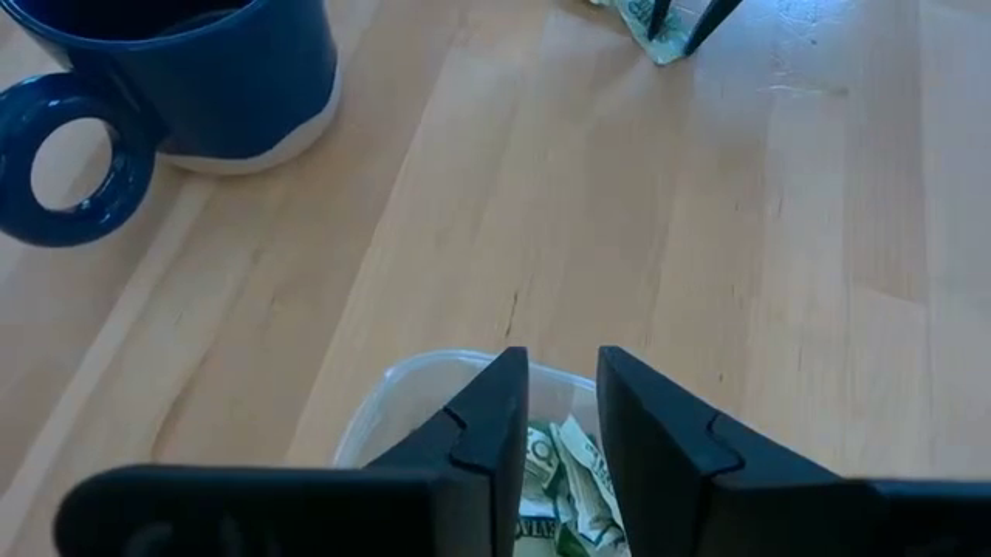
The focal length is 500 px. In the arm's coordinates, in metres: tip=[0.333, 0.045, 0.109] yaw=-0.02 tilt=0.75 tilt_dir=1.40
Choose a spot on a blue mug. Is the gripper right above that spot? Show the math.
Blue mug: pixel (205, 76)
Where the gripper would land: (488, 431)
Error right in the picture ≈ -0.115 m
Error up in the picture ≈ 0.119 m
Picture right, in the arm's axes = (cos(yaw), sin(yaw)) = (cos(-0.02), sin(-0.02)) = (1.000, -0.020)
Picture up, in the arm's axes = (-sin(yaw), cos(yaw)) = (0.020, 1.000)
Move = error right × picture right + error up × picture up = -0.115 × (1.000, -0.020) + 0.119 × (0.020, 1.000) = (-0.113, 0.121) m
Goal = tip + move = (0.333, 0.045) + (-0.113, 0.121) = (0.220, 0.166) m
Distance to move = √((-0.113)² + 0.121²) = 0.166 m
Lined up (within 0.02 m)? 0.166 ≥ 0.02, so no
